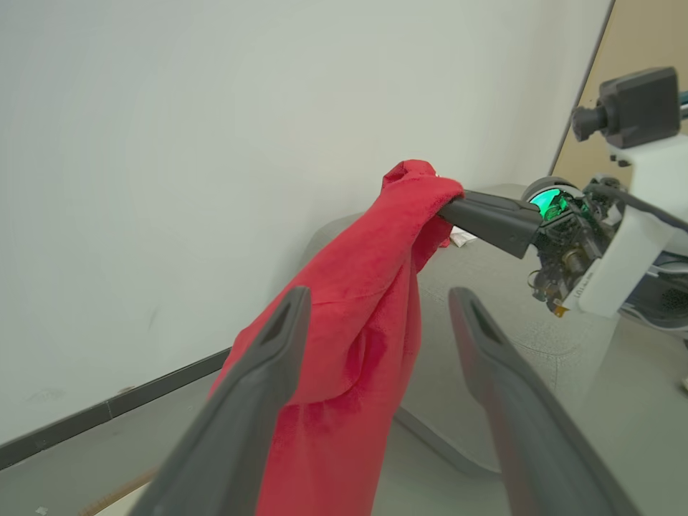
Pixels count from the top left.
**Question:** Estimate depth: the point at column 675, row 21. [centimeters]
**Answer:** 122.8

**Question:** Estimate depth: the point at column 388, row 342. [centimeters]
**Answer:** 19.9

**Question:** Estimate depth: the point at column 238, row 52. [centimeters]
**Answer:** 53.8

